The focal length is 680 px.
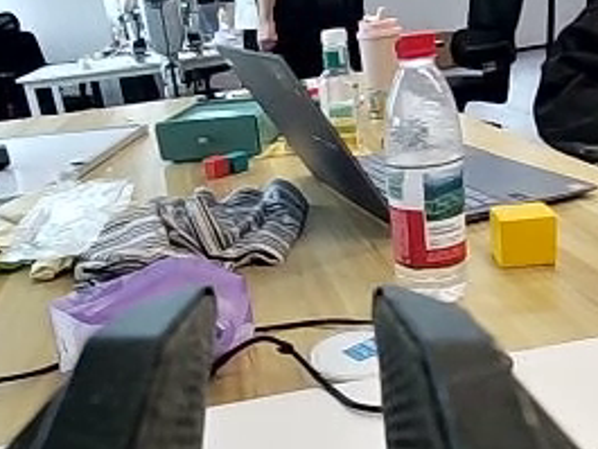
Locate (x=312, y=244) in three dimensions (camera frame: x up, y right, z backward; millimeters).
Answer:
(-23, 15, -757)

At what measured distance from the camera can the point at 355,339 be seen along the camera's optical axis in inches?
20.82

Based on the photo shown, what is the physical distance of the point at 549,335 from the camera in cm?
52.4

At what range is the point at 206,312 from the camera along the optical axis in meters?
0.093

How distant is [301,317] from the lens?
1.952 feet

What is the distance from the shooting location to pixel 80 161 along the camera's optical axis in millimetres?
1259

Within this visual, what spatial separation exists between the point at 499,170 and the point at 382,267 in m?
0.319

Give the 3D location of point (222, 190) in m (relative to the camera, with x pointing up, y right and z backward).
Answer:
(0.050, -0.115, -1.016)

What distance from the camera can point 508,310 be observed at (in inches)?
22.30

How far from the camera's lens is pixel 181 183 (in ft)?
3.576

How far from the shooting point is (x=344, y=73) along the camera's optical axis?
1101mm

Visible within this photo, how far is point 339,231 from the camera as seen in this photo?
796mm

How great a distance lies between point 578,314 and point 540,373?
0.121m

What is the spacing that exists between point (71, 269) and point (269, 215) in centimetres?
23.4

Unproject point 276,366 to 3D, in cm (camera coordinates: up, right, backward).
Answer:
(-10.8, -1.7, -51.1)

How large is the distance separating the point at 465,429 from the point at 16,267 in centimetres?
80.3

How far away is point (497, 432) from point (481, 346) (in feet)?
0.039
